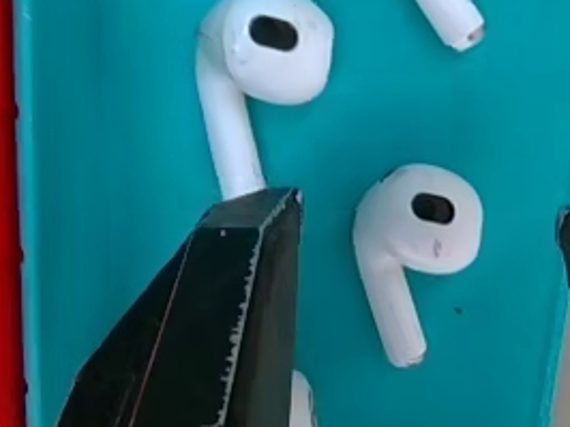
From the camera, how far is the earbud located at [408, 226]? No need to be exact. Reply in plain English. The camera is 0.12 m from the earbud located at [408, 226].
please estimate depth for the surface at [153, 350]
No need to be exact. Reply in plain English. Depth: 0.07 m.
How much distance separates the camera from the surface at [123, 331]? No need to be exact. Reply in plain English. About 0.07 m from the camera.
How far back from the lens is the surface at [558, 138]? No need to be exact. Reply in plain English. About 0.12 m.
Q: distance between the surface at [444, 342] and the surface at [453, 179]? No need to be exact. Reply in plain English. Somewhere around 0.03 m.
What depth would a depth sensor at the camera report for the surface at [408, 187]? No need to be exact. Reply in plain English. 0.12 m, roughly.
